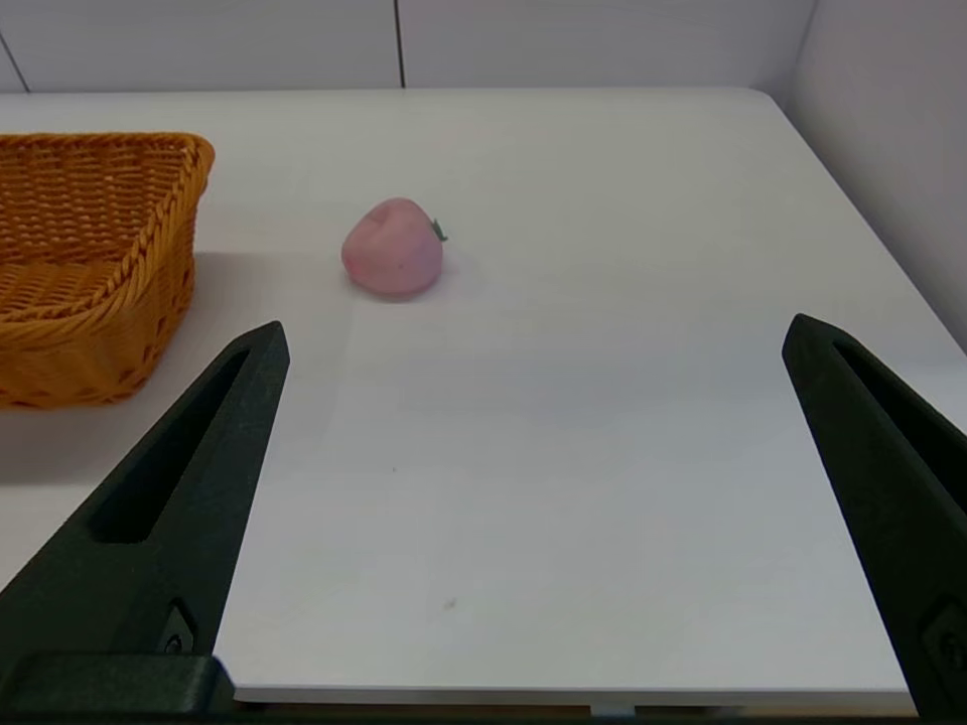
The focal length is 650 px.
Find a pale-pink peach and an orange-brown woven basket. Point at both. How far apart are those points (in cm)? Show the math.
Pale-pink peach: pixel (392, 247), depth ≈ 40.6 cm
Orange-brown woven basket: pixel (1, 267), depth ≈ 44.7 cm
Offset across the image ≈ 27.7 cm
Depth offset = 44.7 - 40.6 = 4.1 cm
Distance = √(offset across the image² + depth offset²) = √(27.7² + 4.1²) = 28.0 cm
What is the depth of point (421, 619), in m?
0.26
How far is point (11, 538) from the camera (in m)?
0.29
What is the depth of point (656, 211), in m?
0.49
